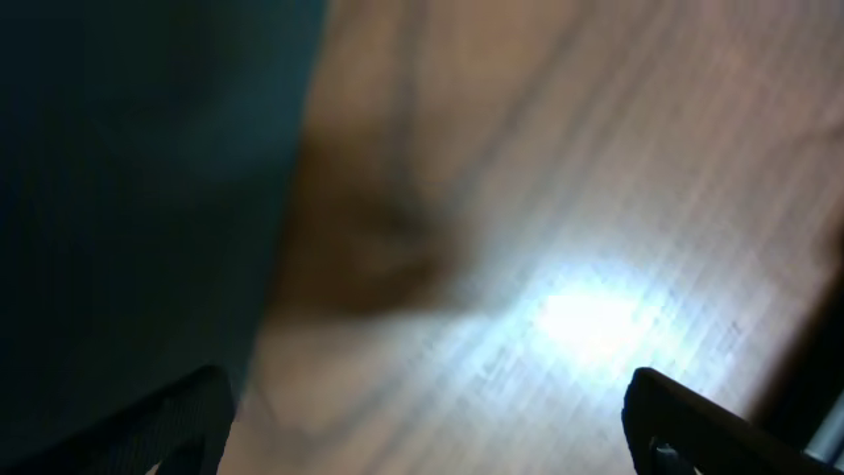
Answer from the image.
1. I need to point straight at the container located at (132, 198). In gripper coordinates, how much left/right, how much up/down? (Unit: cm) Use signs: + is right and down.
(-9.9, -2.1)
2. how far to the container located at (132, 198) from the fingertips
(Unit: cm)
12.0
